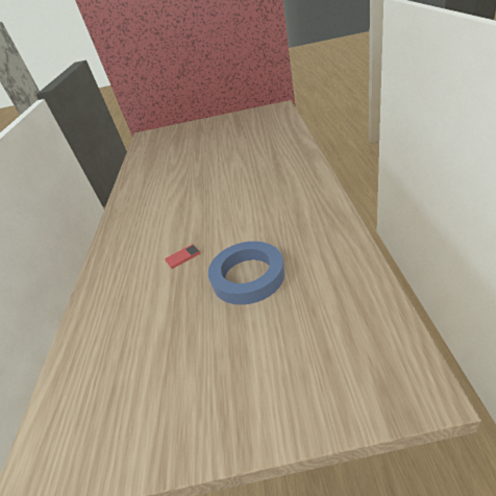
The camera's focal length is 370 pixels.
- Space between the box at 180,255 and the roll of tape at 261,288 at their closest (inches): 2.1
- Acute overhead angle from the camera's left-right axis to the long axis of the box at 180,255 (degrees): 32
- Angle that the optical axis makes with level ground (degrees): 38
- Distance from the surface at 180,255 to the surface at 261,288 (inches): 7.3
